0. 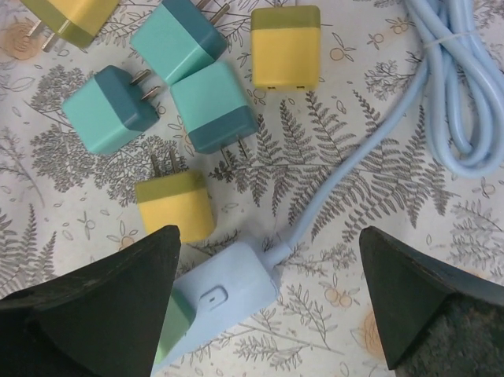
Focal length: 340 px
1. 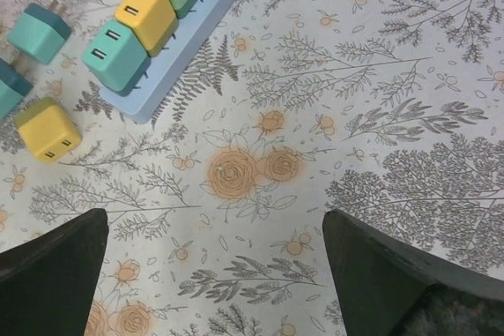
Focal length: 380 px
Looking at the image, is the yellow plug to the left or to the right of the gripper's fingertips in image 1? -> left
